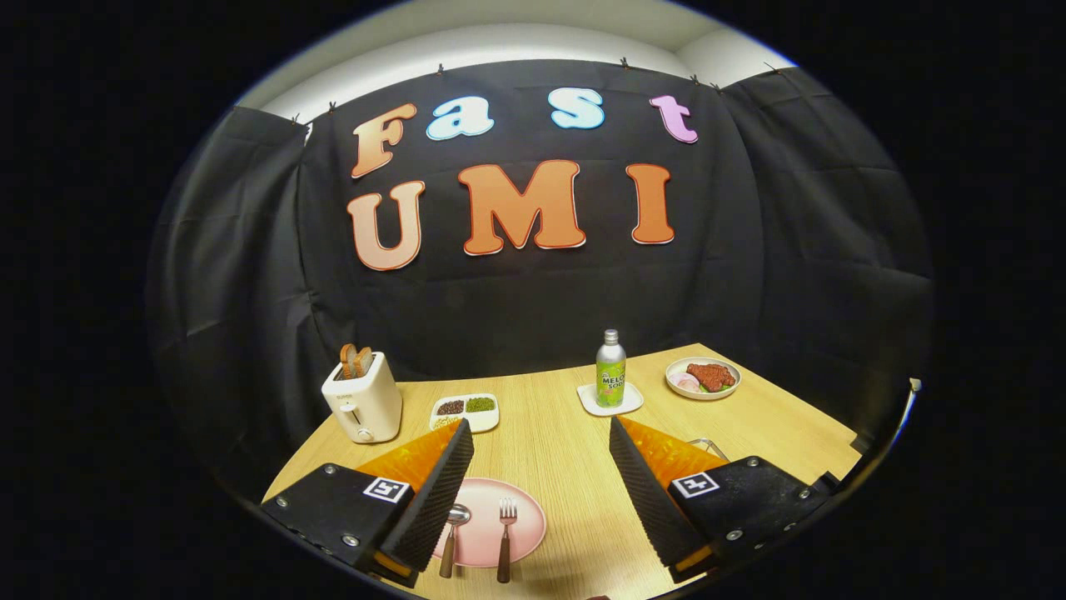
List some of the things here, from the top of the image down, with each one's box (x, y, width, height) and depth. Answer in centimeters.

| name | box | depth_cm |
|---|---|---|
| blue letter | [426, 97, 69, 44] | 62.7 |
| orange letter | [351, 102, 65, 76] | 61.7 |
| orange letter | [458, 160, 127, 96] | 71.8 |
| orange letter | [626, 164, 49, 80] | 76.2 |
| orange letter | [347, 181, 79, 90] | 74.3 |
| green bottle | [596, 329, 29, 79] | 51.0 |
| white toaster | [321, 352, 81, 91] | 41.8 |
| white divided dish | [577, 382, 67, 35] | 55.5 |
| white divided dish | [429, 393, 71, 40] | 52.2 |
| fork | [496, 498, 21, 85] | 28.6 |

